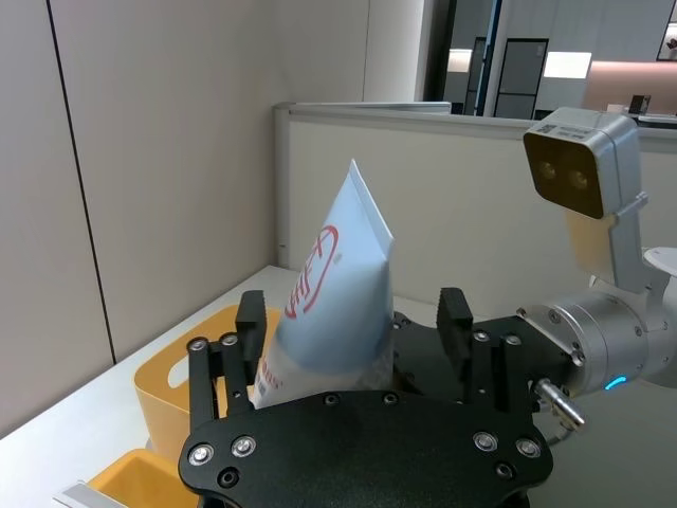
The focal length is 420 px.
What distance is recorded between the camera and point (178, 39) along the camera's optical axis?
60.0cm

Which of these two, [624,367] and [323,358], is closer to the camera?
[323,358]

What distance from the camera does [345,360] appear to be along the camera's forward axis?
6.26 inches

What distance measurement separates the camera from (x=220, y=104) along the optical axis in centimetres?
72.5

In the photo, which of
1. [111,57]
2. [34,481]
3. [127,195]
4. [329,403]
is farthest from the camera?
[127,195]

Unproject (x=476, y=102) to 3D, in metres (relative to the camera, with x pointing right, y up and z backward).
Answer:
(1.090, 1.202, -3.243)

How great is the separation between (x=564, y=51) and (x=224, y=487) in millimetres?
3861

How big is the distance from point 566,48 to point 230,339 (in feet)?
12.515

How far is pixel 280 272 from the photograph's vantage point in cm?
101.3

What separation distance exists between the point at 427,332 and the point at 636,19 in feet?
12.635

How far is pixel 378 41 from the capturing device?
1416mm

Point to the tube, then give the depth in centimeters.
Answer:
(341, 275), 15.1 centimeters

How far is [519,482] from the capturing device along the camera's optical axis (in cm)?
10.7

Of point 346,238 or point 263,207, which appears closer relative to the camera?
point 346,238

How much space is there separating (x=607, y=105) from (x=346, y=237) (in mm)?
3889

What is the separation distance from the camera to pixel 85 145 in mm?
502

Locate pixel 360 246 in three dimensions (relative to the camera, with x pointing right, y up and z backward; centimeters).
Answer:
(0.8, 0.3, -15.1)

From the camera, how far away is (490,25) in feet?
10.267
